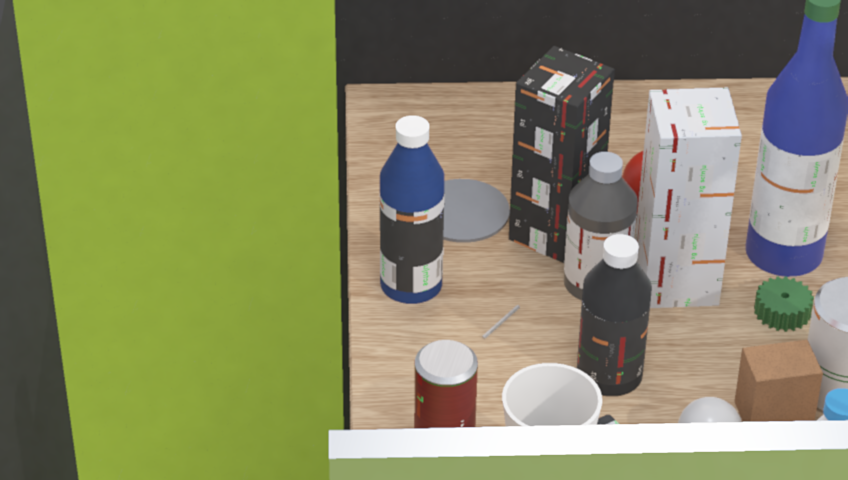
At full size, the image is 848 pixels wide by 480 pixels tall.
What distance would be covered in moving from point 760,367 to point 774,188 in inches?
8.27

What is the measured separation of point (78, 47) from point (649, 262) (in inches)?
73.39

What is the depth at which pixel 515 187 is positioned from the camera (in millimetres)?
2122

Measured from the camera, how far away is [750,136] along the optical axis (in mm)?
2297

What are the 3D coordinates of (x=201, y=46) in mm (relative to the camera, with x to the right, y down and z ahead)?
(-374, -325, 3717)

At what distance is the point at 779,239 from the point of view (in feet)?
6.910

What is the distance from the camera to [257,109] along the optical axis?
141.32 inches

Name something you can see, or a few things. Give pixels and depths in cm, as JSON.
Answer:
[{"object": "box", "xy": [778, 383], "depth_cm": 193.5}]

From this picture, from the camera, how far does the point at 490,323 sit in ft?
6.828

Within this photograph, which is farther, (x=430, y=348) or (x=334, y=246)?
(x=334, y=246)

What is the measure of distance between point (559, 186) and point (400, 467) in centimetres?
95.3

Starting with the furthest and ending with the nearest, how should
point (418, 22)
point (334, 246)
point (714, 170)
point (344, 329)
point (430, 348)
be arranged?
point (334, 246)
point (344, 329)
point (418, 22)
point (714, 170)
point (430, 348)

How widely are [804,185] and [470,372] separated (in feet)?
1.358

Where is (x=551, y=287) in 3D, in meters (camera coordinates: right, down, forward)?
(0.122, 0.046, 2.120)

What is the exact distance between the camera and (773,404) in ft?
6.405

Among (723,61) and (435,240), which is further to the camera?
(723,61)

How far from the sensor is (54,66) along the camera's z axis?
3672mm

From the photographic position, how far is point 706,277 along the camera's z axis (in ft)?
6.813
